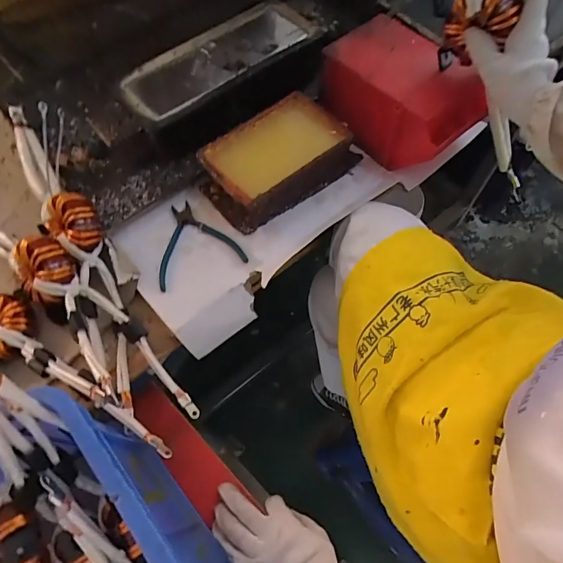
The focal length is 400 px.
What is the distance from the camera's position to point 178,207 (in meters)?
0.629

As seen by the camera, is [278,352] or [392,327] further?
[278,352]

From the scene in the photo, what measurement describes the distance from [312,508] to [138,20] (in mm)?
1295

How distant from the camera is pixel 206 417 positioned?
1.137m

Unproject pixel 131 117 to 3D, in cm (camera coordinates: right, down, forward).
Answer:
(-23.5, -25.7, 63.1)

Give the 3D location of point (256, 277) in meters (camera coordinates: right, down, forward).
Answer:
(-0.036, -0.006, 0.573)

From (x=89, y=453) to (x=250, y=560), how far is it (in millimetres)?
238

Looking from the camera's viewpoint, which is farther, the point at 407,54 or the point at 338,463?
the point at 338,463

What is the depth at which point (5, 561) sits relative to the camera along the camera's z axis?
0.374 meters

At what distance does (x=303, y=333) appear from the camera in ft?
4.766

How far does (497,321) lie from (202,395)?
893 millimetres

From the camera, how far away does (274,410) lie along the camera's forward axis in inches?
48.28

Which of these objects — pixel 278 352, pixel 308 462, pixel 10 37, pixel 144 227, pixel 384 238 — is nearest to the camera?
pixel 384 238

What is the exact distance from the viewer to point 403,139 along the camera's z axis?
1.916 feet

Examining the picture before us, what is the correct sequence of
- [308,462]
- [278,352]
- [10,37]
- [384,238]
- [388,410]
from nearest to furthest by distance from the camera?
[388,410]
[384,238]
[10,37]
[308,462]
[278,352]

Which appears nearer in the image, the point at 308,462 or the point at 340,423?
the point at 340,423

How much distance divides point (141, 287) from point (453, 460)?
0.436 metres

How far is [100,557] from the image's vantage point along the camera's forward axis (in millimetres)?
389

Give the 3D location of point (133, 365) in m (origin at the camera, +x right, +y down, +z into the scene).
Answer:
(-0.202, 0.115, 0.551)

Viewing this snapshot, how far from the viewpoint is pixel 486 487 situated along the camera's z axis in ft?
1.210

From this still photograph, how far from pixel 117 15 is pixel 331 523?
1375mm

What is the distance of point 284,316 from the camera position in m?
1.451
